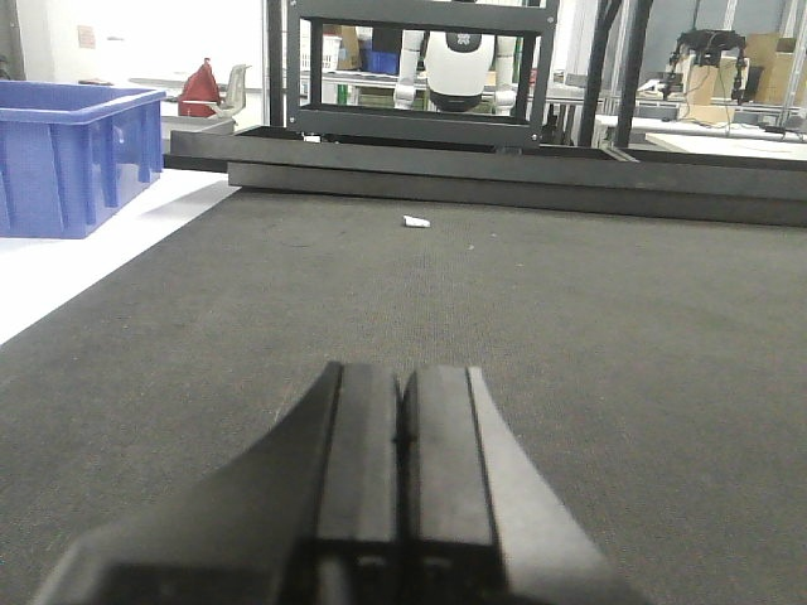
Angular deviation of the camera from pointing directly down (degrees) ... 68
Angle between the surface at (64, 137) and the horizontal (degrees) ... 87
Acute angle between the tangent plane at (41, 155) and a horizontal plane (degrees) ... 84
